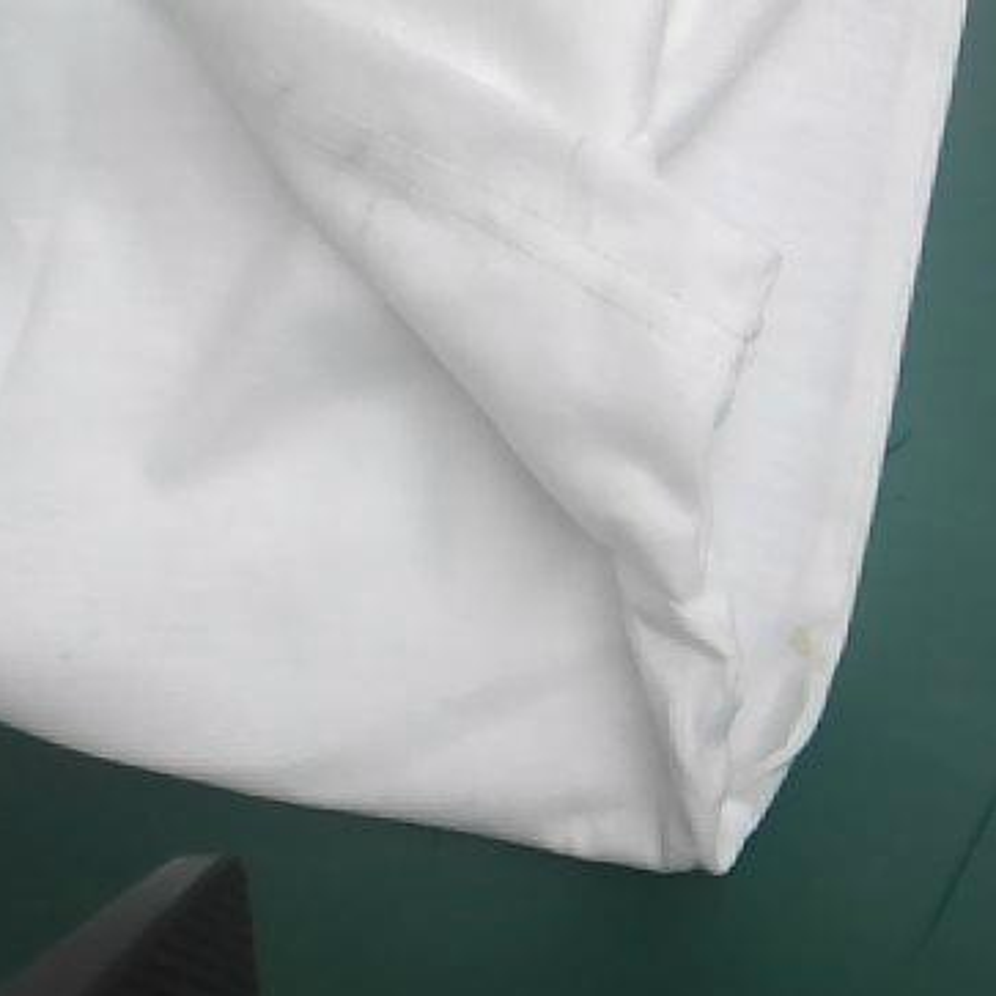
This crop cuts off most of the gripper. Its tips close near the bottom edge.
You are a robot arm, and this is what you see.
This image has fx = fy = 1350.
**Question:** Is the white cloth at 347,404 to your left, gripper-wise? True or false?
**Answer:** true

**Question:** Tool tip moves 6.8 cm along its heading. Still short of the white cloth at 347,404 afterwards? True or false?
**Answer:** true

